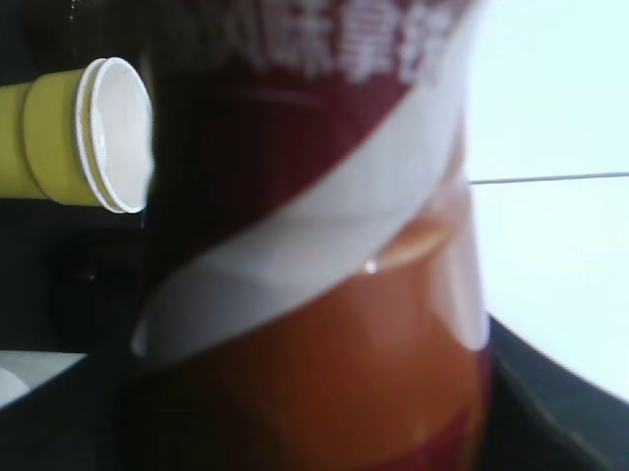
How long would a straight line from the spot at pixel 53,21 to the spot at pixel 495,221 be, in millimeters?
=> Approximately 345 mm.
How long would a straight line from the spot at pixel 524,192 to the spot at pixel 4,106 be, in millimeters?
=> Approximately 357 mm.
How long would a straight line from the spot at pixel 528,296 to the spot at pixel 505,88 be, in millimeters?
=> Approximately 172 mm.
